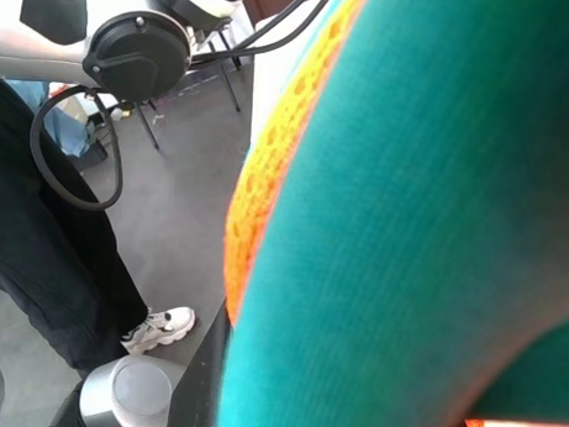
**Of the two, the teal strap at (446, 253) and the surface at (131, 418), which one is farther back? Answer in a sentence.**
Of the teal strap at (446, 253) and the surface at (131, 418), the one with the larger depth is the surface at (131, 418).

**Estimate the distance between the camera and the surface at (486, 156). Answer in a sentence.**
The scene depth at the surface at (486, 156) is 4.3 cm.

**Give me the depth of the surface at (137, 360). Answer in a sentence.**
The z-distance from the camera to the surface at (137, 360) is 40.2 cm.

